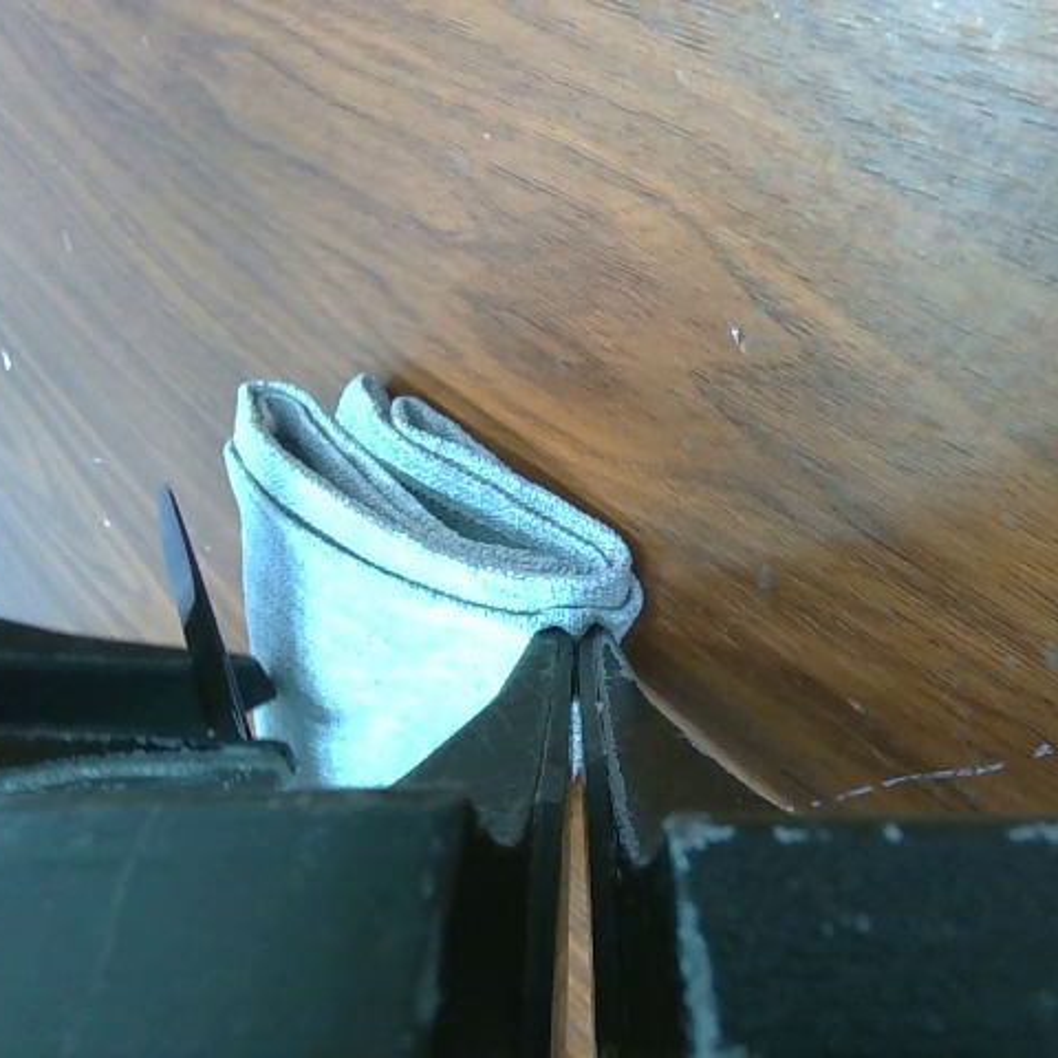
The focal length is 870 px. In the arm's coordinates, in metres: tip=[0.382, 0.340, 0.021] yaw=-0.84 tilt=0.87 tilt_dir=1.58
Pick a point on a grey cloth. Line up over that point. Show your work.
Grey cloth: at (408, 563)
Where the gripper would land: (605, 632)
Error right in the picture ≈ -0.022 m
Error up in the picture ≈ 0.014 m
Picture right, in the arm's axes = (cos(yaw), sin(yaw)) = (cos(-0.84), sin(-0.84)) = (0.667, -0.745)
Picture up, in the arm's axes = (-sin(yaw), cos(yaw)) = (0.745, 0.667)
Move = error right · picture right + error up · picture up = -0.022 · (0.667, -0.745) + 0.014 · (0.745, 0.667) = (-0.004, 0.026) m
Goal = tip + move = (0.382, 0.340) + (-0.004, 0.026) = (0.378, 0.366) m
Length of the move = √((-0.004)² + 0.026²) = 0.026 m
Already lined up (within 0.02 m)? 0.026 ≥ 0.02, so no
